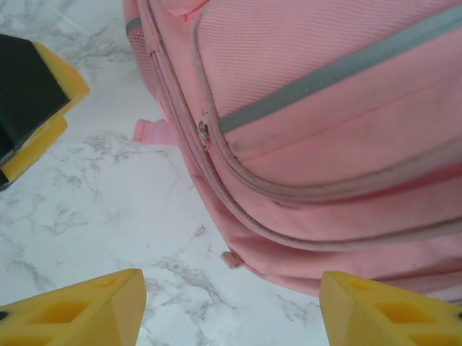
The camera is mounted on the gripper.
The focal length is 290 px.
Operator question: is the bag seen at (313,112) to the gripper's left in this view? nope
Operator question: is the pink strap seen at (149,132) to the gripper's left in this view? yep
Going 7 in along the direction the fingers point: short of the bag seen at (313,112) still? nope
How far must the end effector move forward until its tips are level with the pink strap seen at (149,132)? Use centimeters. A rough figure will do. Around 24 cm to go.
